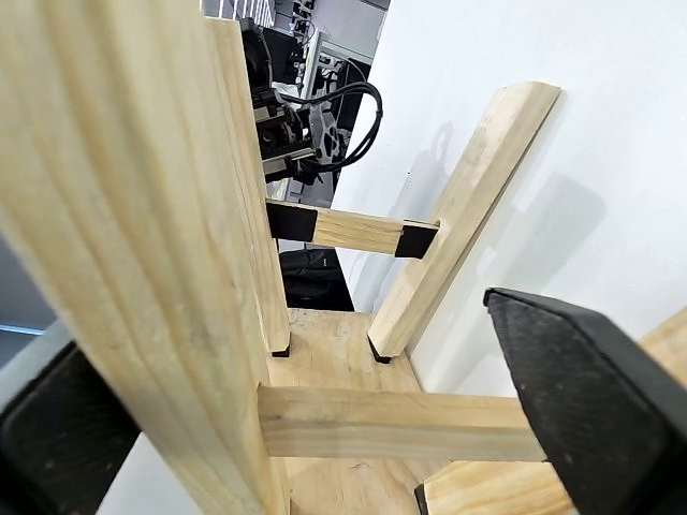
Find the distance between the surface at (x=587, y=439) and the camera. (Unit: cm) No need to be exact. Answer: 8
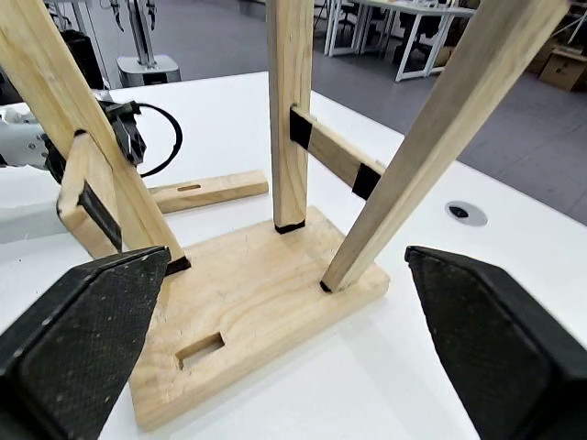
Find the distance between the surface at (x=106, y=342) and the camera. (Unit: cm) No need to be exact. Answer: 7
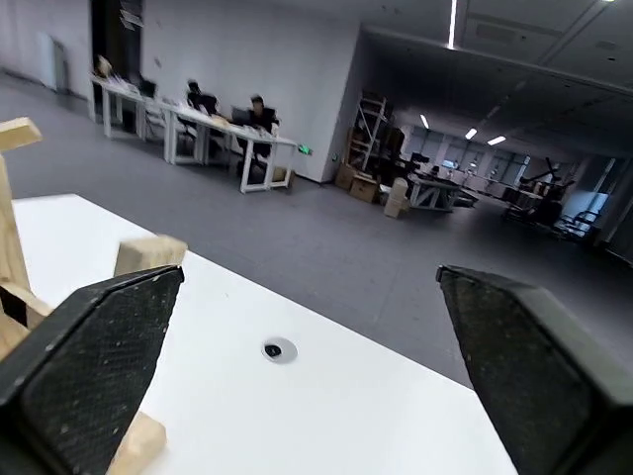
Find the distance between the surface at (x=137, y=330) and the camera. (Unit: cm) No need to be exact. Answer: 8
